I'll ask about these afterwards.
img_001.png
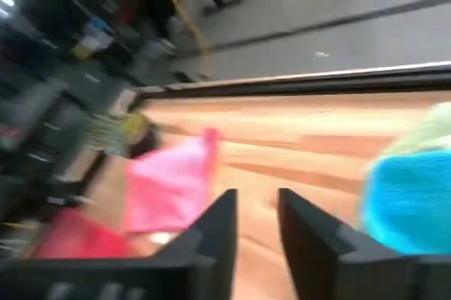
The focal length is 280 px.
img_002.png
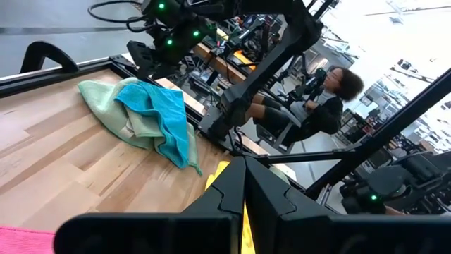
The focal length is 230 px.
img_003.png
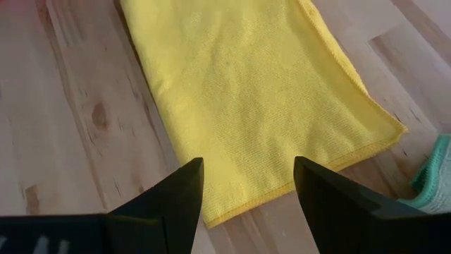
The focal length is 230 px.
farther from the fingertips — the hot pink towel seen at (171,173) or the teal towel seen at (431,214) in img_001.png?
hot pink towel
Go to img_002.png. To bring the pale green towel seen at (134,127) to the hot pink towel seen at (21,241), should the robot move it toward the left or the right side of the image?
left
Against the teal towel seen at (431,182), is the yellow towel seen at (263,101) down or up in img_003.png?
up
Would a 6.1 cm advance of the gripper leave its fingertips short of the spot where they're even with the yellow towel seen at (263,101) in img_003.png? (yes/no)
yes
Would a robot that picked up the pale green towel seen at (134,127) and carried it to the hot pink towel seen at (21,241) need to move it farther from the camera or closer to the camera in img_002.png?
closer
